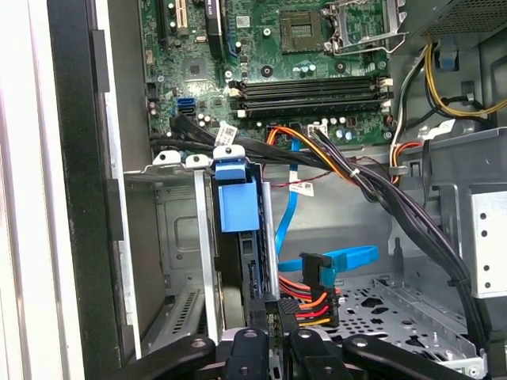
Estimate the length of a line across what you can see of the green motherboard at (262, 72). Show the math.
Real size ≈ 24.2 cm
Endpoints: (146, 72), (386, 72)
Size in pixels = 386 - 146 = 240 px
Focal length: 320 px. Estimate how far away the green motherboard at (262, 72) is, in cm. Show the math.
Distance from the camera = focal length * real size / size in pixels = 320 * 24.2 / 240 = 32.3 cm
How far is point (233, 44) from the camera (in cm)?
31.1
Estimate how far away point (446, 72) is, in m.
0.332
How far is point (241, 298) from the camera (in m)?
0.181
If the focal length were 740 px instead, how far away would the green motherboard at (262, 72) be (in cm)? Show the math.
Distance from the camera = focal length * real size / size in pixels = 740 * 24.2 / 240 = 74.6 cm
